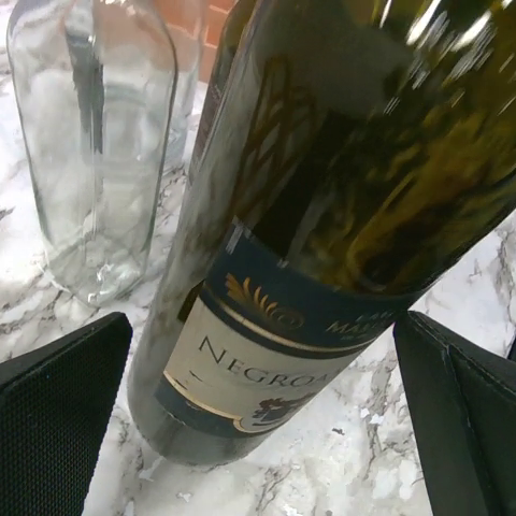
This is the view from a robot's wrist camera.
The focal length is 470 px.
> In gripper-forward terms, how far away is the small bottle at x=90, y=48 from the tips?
approximately 8.7 cm
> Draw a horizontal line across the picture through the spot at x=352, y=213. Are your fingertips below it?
yes
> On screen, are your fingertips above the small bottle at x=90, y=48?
no
